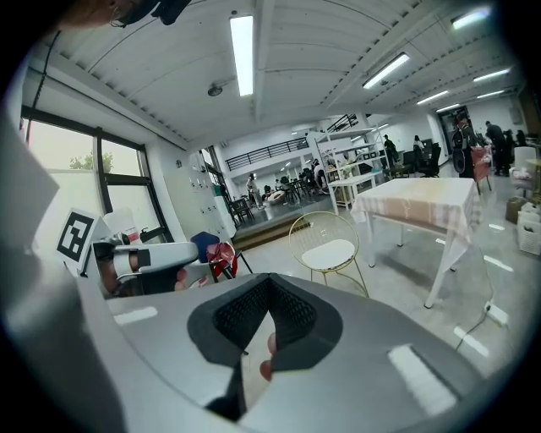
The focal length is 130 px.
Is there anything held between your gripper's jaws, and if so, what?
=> No, nothing appears to be held
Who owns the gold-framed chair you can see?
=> I can't tell from the photo
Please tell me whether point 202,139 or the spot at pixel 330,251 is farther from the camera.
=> point 202,139
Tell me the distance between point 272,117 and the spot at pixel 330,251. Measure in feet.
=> approximately 10.8 feet
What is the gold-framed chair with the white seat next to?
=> It is next to a table covered with a cloth.
